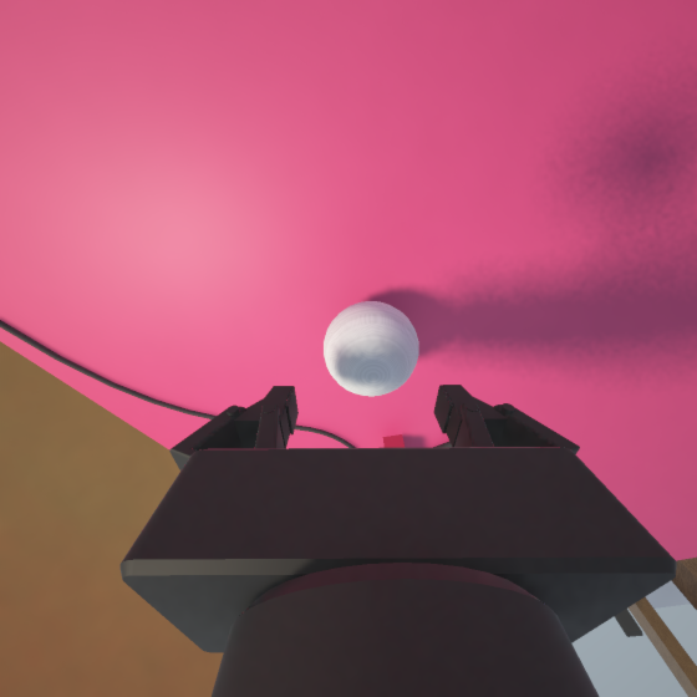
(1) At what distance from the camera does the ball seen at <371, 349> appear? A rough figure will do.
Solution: The camera sees the ball seen at <371, 349> at a depth of 0.14 metres.
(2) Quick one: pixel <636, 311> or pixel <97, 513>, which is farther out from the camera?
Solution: Depth comparison of pixel <97, 513> and pixel <636, 311>: the farther is pixel <97, 513>.
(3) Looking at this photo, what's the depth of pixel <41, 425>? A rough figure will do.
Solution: Pixel <41, 425> has a depth from the camera of 0.36 metres.
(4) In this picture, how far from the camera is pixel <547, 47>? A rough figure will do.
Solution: From the lens, pixel <547, 47> is about 0.12 metres away.
